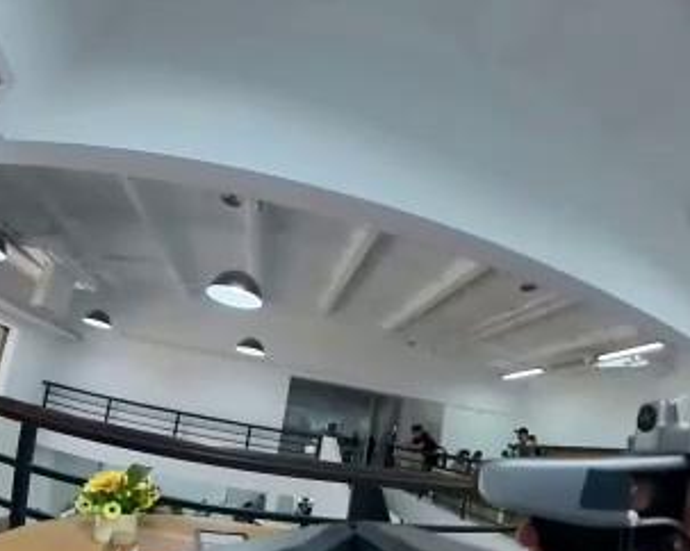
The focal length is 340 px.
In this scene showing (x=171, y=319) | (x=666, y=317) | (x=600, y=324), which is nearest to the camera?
(x=666, y=317)

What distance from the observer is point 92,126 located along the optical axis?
1.401m

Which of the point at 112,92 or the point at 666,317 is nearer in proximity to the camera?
the point at 112,92

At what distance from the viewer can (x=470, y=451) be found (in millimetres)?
6054

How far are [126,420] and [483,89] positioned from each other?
6.534 metres

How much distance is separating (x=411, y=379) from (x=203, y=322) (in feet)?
13.252

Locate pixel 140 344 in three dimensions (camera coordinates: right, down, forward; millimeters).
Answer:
(-3621, 1086, 5456)

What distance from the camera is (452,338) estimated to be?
6.300 m

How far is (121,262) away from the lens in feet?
17.009

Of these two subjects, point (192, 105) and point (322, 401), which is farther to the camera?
point (322, 401)

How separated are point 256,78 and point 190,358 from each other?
508.0 centimetres

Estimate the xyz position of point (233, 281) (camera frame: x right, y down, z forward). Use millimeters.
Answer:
(-930, 28, 2830)

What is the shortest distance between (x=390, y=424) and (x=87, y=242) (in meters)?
6.209

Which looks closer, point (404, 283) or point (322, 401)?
point (404, 283)

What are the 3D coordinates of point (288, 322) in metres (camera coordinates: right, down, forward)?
(-1.046, 0.834, 6.212)

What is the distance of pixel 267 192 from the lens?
1571mm

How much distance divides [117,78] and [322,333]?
5.257 m

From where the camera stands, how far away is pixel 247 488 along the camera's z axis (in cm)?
468.3

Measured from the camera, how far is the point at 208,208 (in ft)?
13.434

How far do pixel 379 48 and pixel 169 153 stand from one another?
1402 mm

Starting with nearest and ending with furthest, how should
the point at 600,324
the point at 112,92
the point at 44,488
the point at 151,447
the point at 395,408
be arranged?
the point at 151,447 < the point at 112,92 < the point at 44,488 < the point at 600,324 < the point at 395,408

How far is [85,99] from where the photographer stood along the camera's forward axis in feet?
4.820

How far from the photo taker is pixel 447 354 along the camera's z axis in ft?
22.218
